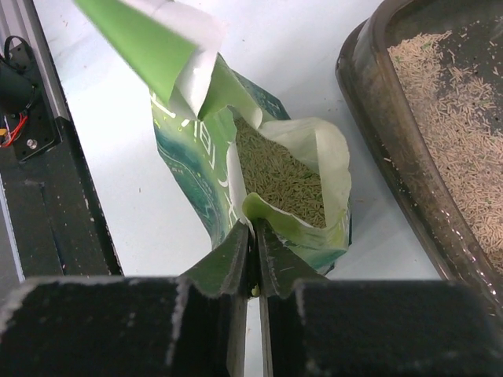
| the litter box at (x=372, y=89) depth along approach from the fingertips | 16.6 centimetres |
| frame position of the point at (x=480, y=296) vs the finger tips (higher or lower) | lower |
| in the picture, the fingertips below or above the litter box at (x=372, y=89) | below |
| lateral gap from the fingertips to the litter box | right by 10.9 centimetres |
